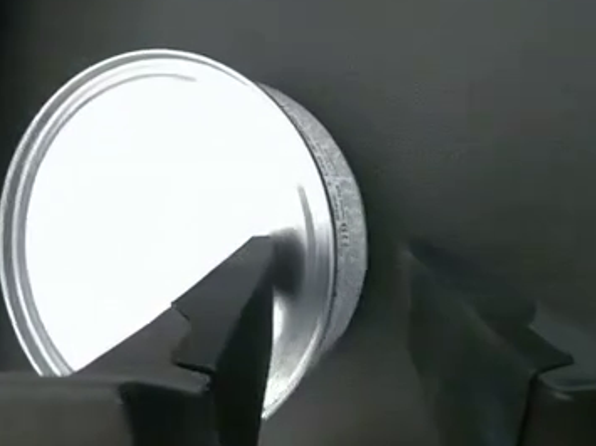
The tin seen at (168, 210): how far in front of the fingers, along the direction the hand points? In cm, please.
The tin seen at (168, 210) is 1.3 cm ahead.
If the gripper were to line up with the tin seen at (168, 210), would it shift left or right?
Left, as far as I can tell.
